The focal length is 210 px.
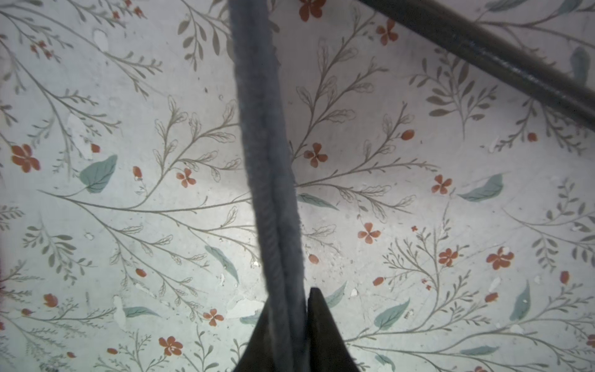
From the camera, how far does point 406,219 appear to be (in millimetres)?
143

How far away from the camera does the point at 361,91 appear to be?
0.417 ft

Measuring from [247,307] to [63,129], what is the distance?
170 mm

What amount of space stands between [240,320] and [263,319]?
0.363 ft

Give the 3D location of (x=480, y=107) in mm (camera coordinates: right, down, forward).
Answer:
(114, -43, 127)

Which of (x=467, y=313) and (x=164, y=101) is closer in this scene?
(x=164, y=101)

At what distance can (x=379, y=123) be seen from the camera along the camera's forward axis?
13.1 centimetres

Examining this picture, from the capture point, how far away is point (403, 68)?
124mm

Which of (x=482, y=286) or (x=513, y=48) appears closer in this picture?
(x=513, y=48)

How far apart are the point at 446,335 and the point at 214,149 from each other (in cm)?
21.7

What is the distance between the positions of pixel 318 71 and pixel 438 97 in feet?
0.246

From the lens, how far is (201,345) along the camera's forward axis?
170 mm

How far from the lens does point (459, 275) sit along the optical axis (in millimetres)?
151

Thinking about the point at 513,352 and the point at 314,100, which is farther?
the point at 513,352

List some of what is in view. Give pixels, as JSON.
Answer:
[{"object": "dark grey insole", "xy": [267, 161]}]

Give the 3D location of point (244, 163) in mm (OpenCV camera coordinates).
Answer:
(-34, -12, 138)

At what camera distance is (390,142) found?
13.3 centimetres

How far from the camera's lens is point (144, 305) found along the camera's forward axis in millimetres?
163
